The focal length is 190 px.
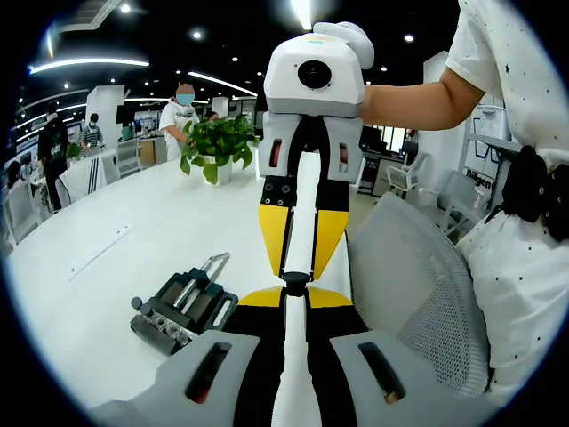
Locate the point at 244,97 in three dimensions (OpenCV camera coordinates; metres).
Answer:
(-1.518, -3.536, 5.267)

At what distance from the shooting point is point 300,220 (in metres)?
0.130

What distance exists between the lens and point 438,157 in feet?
6.095

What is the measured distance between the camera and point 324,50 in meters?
0.088

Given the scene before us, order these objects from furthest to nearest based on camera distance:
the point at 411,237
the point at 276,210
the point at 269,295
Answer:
the point at 411,237
the point at 276,210
the point at 269,295

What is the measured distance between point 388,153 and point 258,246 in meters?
3.141

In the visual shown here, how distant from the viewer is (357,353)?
47 mm

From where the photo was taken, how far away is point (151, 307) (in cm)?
16.4

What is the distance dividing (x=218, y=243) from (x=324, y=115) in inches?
14.77

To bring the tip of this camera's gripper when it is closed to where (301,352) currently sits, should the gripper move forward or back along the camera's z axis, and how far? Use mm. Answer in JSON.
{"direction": "forward", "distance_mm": 85}

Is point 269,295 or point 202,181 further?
point 202,181

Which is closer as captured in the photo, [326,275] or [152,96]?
[326,275]

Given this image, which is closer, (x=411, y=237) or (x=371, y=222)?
(x=411, y=237)

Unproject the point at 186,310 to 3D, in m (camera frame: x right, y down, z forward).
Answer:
(-0.151, 0.151, 0.211)

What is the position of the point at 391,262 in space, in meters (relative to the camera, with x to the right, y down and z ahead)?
(0.178, 0.100, 0.286)

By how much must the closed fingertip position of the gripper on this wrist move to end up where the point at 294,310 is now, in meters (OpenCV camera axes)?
(0.003, 0.111, 0.155)

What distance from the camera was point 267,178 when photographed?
0.136 m

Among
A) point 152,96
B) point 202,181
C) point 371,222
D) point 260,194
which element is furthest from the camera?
point 152,96

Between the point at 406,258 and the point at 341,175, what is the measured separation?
9.13 inches

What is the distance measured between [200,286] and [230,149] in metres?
0.575

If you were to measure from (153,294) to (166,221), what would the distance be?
0.893ft

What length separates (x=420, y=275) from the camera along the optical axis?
8.56 inches

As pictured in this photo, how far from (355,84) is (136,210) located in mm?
706

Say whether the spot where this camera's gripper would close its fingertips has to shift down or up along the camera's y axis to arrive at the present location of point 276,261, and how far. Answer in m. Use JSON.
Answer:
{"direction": "up", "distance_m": 0.022}

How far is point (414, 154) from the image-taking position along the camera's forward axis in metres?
2.467

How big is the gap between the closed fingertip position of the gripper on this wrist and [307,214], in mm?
55

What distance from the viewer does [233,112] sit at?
5234 mm
